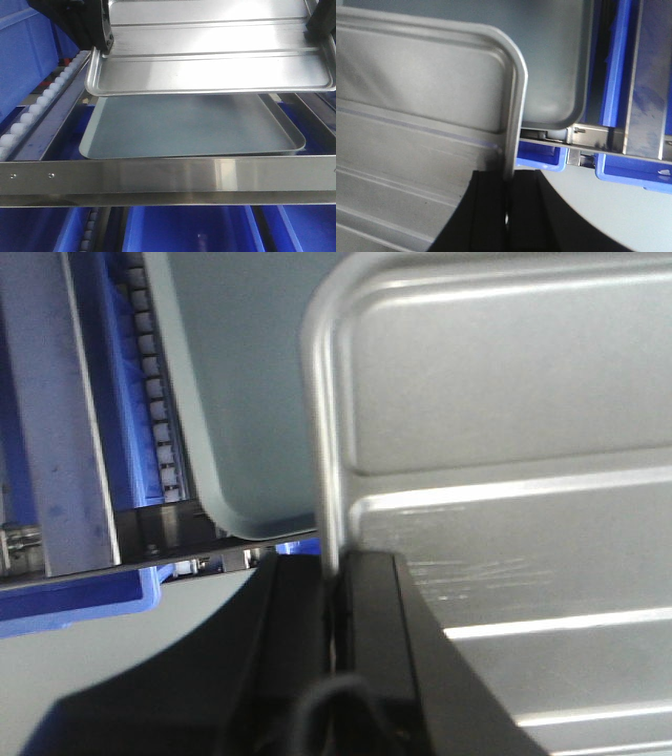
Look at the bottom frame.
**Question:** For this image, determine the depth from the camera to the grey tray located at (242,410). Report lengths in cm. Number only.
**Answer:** 27.9

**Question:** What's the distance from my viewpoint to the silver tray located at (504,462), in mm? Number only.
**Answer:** 124

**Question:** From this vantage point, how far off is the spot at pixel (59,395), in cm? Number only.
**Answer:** 26.6

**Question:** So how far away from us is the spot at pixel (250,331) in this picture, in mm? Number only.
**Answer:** 284

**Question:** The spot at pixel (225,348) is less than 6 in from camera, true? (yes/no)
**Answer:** no

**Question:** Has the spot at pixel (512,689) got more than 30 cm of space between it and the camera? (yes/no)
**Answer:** no

